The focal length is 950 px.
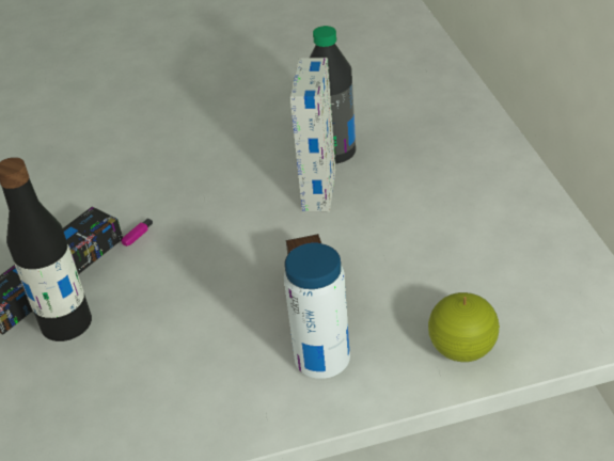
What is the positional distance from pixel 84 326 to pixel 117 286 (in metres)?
0.076

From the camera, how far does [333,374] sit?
102.2 centimetres

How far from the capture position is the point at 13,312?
3.670 ft

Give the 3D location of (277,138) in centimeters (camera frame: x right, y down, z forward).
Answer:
(-4.3, -13.3, 137.4)

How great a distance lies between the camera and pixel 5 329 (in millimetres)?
1118

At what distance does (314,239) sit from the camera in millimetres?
1120

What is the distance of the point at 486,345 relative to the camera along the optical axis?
995mm

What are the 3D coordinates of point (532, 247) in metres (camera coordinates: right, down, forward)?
(0.276, 0.020, 1.161)

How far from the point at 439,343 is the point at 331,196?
322mm

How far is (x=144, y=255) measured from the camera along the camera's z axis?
1.205 metres

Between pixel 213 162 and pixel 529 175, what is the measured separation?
17.13 inches

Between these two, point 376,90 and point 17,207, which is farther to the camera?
point 376,90

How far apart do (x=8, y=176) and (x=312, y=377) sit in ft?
1.236

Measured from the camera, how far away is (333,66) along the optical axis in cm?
122.8

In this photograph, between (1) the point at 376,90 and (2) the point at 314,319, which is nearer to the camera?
(2) the point at 314,319

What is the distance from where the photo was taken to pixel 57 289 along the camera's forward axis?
1.054m
